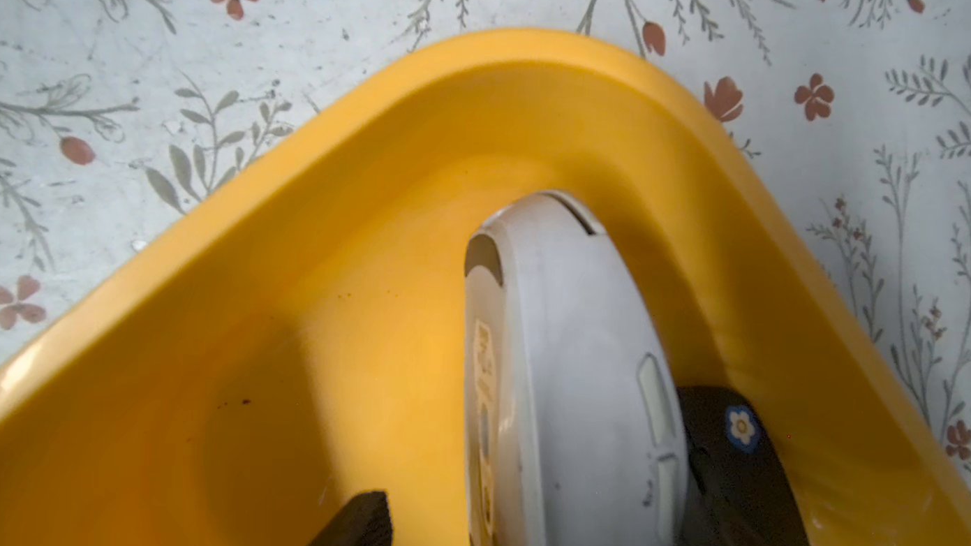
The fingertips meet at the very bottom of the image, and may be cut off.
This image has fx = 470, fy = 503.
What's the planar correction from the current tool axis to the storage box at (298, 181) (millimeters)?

left: 40 mm, up: 63 mm

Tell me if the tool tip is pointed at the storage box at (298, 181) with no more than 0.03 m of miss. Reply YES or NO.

NO

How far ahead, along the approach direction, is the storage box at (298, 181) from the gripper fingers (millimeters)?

10 mm

